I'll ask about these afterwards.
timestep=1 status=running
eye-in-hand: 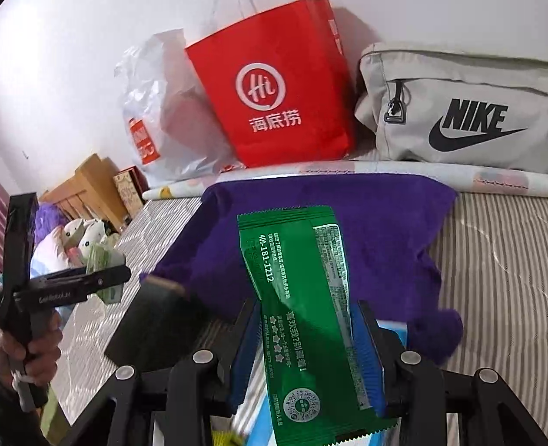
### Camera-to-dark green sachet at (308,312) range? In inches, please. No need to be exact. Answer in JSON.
{"value_in": 4}

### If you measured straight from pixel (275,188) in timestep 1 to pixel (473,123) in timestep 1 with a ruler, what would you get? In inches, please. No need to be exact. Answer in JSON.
{"value_in": 12}

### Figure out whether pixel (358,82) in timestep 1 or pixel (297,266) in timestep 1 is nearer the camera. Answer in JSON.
{"value": "pixel (297,266) in timestep 1"}

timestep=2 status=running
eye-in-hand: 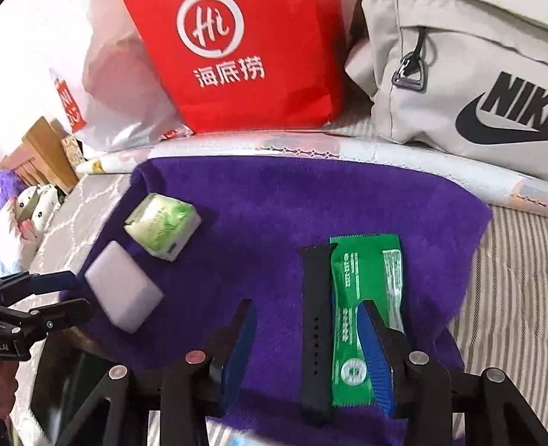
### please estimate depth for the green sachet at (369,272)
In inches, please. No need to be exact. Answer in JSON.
{"value_in": 7}

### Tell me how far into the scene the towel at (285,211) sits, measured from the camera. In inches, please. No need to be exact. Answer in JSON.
{"value_in": 10}

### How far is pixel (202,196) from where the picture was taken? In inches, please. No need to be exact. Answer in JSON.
{"value_in": 11}

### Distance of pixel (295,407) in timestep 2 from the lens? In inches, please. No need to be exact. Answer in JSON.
{"value_in": 6}

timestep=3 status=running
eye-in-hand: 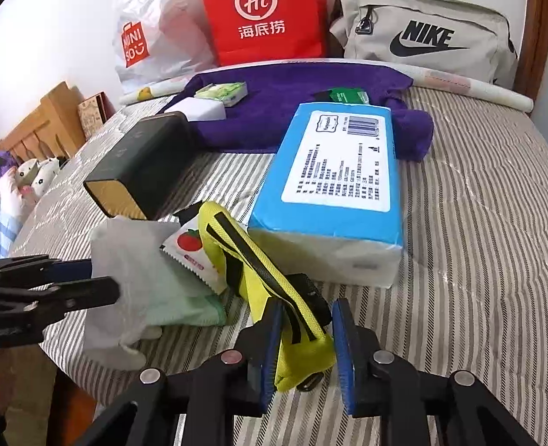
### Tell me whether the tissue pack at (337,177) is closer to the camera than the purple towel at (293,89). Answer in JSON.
{"value": true}

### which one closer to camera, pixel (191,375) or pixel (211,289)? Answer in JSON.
{"value": "pixel (191,375)"}

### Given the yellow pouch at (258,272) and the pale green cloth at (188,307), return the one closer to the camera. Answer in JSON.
{"value": "yellow pouch"}

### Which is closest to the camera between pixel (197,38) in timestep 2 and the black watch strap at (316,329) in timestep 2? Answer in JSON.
{"value": "black watch strap at (316,329) in timestep 2"}

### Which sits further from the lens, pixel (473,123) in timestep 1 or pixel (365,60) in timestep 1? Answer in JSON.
{"value": "pixel (365,60) in timestep 1"}

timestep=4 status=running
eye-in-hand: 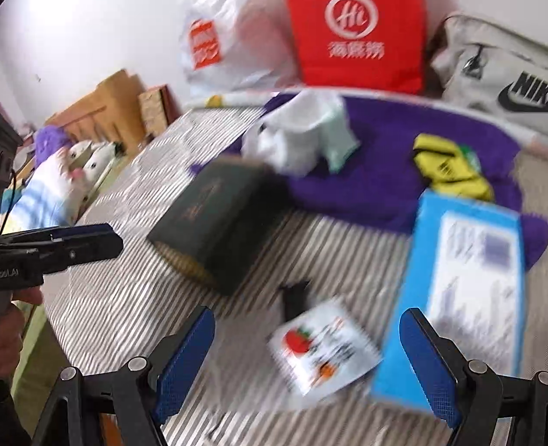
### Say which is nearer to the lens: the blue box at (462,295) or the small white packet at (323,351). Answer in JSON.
{"value": "blue box"}

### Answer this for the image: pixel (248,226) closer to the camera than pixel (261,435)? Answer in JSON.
{"value": false}

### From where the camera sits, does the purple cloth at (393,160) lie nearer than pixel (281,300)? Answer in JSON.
{"value": false}

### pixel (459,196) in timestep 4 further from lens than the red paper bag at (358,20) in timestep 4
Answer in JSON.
{"value": false}

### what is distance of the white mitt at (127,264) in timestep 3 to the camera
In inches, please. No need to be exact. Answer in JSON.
{"value_in": 7}

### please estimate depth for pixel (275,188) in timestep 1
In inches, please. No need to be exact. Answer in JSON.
{"value_in": 16}

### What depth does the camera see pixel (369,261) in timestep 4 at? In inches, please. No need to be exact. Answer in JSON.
{"value_in": 9}

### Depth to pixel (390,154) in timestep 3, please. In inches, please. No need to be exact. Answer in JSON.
{"value_in": 7}

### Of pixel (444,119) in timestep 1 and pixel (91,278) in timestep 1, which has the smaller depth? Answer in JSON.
{"value": "pixel (91,278) in timestep 1"}

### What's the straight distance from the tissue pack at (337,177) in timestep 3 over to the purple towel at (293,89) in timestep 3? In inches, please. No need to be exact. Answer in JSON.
{"value_in": 11}

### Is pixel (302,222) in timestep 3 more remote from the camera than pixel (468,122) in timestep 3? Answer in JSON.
{"value": false}

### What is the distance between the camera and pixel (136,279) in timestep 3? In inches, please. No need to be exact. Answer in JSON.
{"value_in": 7}

